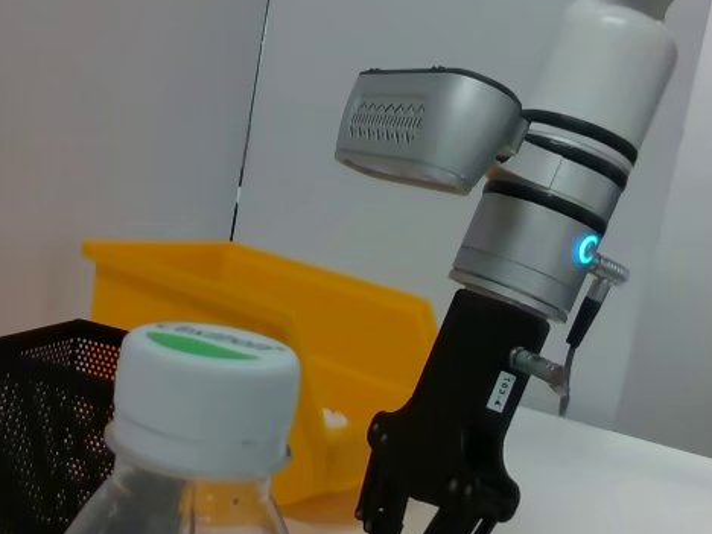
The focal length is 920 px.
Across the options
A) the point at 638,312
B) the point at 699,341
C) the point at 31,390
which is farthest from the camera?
the point at 699,341

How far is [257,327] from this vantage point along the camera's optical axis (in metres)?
0.50

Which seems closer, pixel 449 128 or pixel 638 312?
pixel 449 128

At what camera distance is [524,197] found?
0.42m

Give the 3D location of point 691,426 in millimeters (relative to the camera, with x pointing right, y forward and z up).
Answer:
(936, 2668, -449)

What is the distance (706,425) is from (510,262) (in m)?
2.46

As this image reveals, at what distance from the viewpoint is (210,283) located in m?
0.51

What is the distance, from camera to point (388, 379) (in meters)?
0.64

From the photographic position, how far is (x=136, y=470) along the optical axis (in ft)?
0.48

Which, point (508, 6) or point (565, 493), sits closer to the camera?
point (565, 493)

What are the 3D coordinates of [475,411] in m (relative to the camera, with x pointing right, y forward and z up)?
(0.053, 0.420, -0.065)

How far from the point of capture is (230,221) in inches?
39.13

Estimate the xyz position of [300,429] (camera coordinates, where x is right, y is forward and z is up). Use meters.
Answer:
(-0.031, 0.508, -0.090)

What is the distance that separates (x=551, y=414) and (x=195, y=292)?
0.49 m

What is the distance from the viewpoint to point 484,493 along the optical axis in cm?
41.4

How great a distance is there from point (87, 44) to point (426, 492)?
1.474ft

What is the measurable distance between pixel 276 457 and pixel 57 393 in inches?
9.48

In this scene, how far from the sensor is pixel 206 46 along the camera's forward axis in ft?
2.84

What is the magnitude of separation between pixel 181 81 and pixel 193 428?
2.408 ft

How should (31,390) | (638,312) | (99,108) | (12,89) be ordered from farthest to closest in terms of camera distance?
(638,312) > (99,108) > (12,89) > (31,390)

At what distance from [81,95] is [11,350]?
36.2 cm

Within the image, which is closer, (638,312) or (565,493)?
(565,493)

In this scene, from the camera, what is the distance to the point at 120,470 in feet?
0.49
